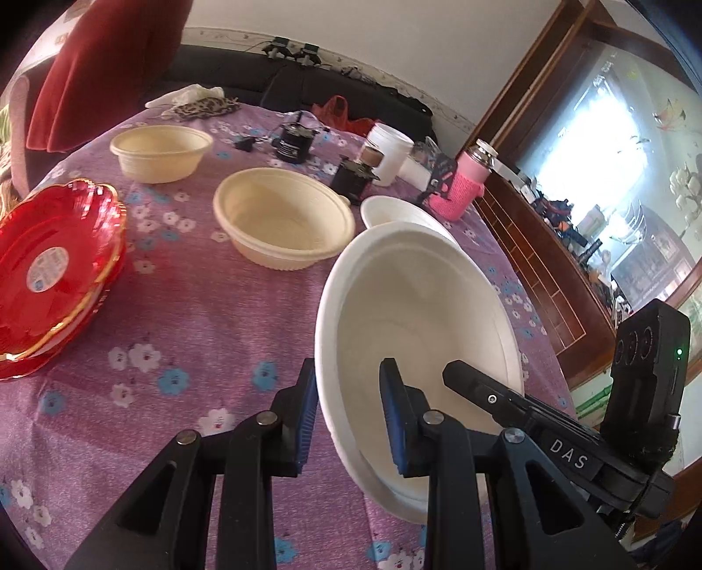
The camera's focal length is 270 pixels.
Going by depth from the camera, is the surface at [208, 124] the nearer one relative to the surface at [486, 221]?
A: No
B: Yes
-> B
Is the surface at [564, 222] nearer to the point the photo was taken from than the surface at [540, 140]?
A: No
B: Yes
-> B
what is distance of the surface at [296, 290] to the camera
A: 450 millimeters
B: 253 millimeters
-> B
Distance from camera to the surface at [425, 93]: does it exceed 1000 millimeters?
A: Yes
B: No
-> A
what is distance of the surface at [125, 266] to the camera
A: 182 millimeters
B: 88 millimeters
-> A
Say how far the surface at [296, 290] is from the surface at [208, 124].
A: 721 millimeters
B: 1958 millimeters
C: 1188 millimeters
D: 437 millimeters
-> D
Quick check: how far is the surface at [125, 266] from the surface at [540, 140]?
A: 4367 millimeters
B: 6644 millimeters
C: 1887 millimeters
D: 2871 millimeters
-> C
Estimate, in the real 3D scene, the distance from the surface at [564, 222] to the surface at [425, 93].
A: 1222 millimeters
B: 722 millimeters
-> A
